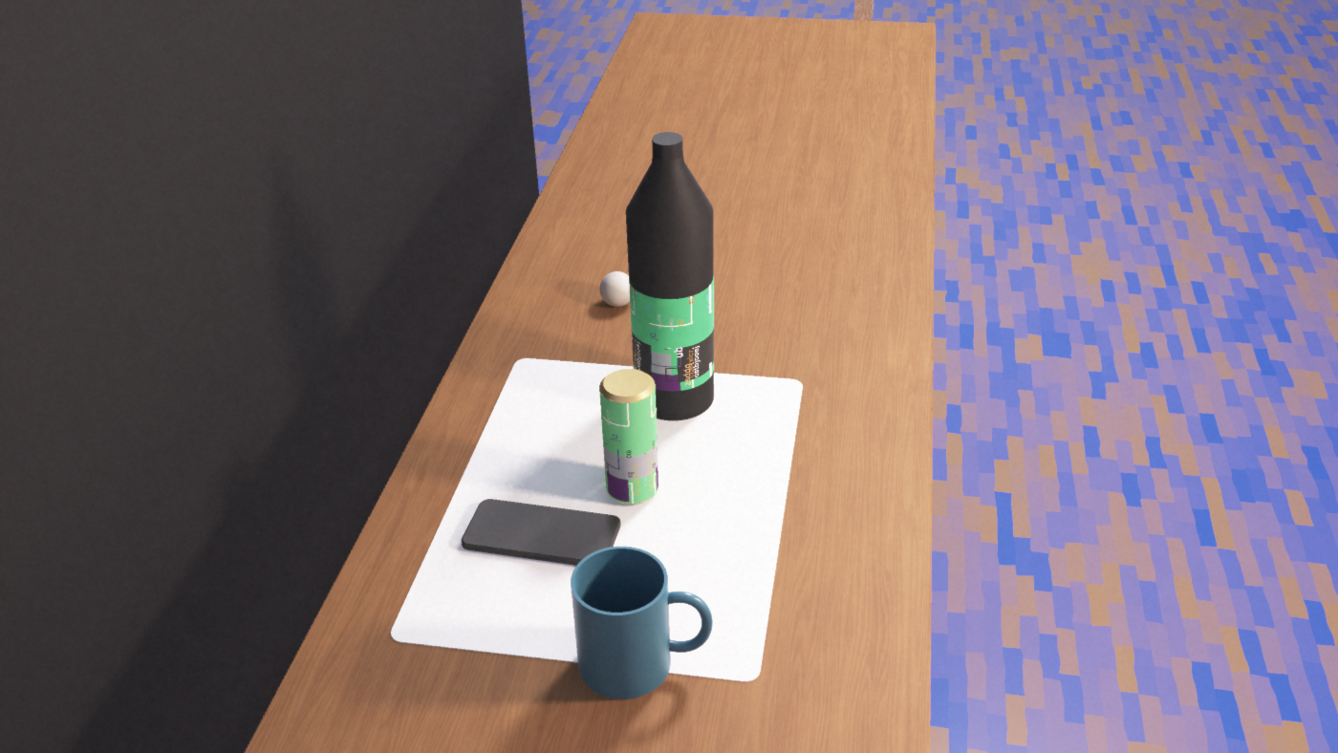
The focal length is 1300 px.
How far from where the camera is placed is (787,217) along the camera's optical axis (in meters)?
1.77

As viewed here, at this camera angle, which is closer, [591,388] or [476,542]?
[476,542]

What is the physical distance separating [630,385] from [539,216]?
2.032 feet

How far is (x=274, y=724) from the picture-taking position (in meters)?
1.08

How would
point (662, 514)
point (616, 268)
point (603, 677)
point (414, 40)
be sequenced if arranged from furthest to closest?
point (414, 40)
point (616, 268)
point (662, 514)
point (603, 677)

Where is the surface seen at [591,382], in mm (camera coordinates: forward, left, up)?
(1466, 88, -7)

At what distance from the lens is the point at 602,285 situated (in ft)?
5.17

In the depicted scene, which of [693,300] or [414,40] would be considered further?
[414,40]

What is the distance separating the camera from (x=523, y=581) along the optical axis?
1.21m

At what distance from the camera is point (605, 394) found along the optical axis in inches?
48.22

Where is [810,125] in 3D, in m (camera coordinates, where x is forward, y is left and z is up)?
(2.005, -0.219, 0.387)

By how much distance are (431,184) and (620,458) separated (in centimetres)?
93.8

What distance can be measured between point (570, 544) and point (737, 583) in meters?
0.17

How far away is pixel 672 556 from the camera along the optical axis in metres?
1.23

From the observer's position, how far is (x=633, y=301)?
1345 millimetres

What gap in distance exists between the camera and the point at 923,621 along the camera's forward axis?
115.9 centimetres

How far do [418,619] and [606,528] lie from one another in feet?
0.65
